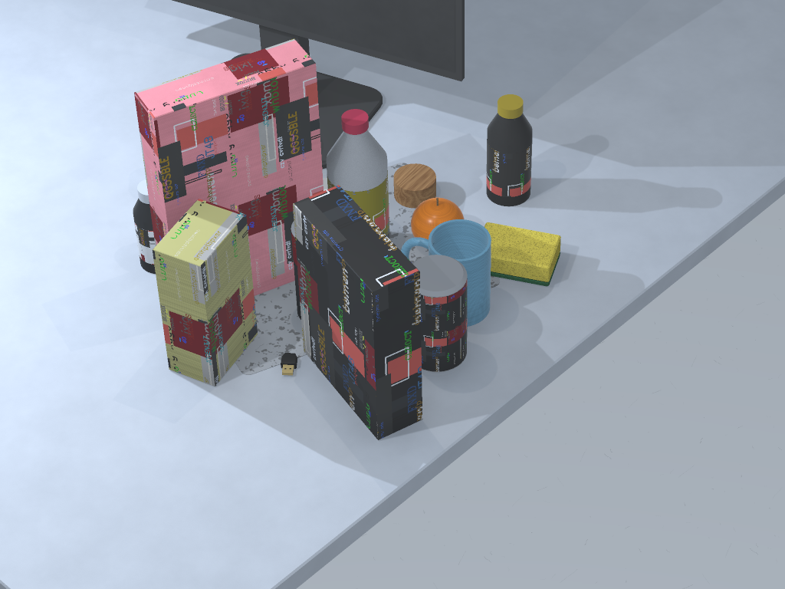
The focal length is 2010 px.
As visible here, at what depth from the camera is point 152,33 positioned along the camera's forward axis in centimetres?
268.8

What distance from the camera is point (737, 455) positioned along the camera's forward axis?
2.95 metres

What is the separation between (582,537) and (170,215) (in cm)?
95.1

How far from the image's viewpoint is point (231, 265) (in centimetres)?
214.5

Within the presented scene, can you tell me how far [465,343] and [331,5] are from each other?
465 mm

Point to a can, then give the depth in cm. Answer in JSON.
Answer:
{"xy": [442, 312], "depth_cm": 214.6}

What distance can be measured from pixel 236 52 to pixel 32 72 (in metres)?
0.27

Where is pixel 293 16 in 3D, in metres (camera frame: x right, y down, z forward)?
(-0.120, -0.337, 2.435)

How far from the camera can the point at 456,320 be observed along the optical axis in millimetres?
2163

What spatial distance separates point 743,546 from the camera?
9.279 ft

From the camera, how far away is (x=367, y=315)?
202.6cm

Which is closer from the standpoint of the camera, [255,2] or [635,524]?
[255,2]

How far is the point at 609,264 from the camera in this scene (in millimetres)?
2334

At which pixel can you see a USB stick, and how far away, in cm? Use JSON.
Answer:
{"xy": [288, 363], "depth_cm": 221.5}

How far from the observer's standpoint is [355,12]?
2.38 metres

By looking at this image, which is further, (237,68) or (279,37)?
(279,37)

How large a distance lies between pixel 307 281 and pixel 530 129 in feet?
1.24

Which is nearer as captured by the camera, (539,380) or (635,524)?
(539,380)

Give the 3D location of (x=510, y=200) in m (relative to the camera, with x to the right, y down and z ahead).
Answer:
(0.142, -0.112, 2.407)
